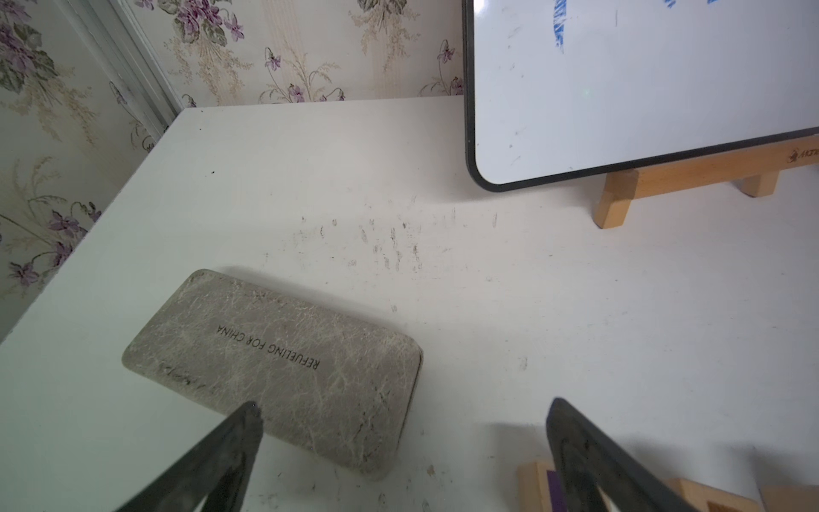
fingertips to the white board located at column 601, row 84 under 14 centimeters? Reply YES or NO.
NO.
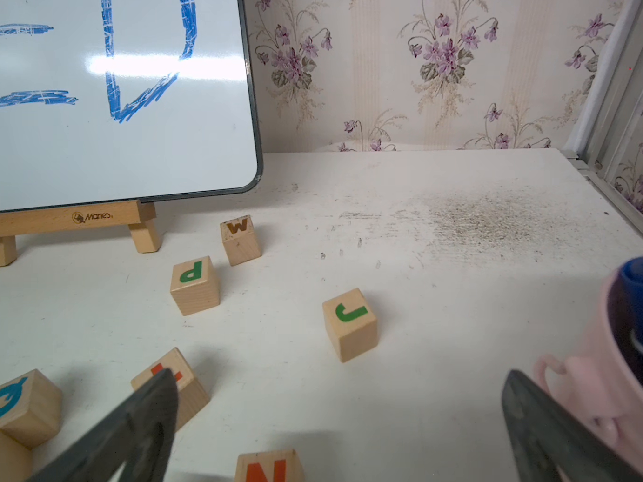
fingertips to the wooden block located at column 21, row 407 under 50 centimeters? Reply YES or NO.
YES.
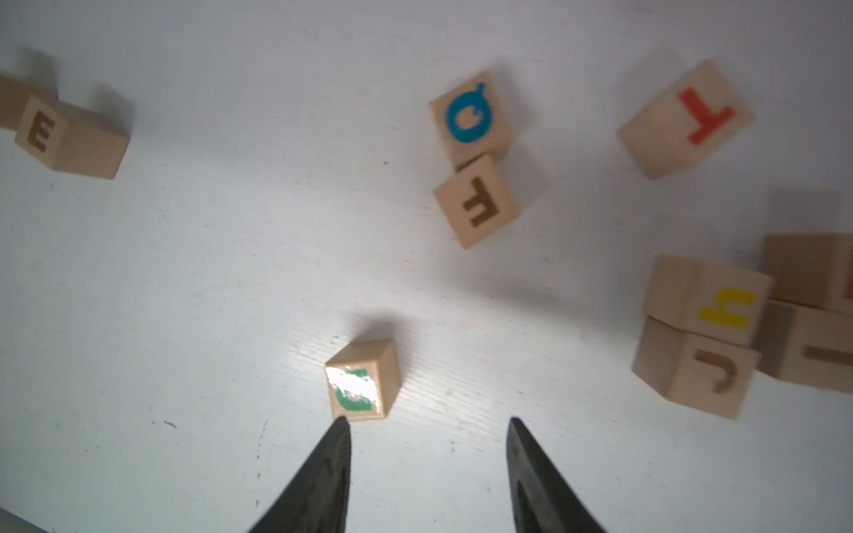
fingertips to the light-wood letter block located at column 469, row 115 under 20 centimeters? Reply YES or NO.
YES.
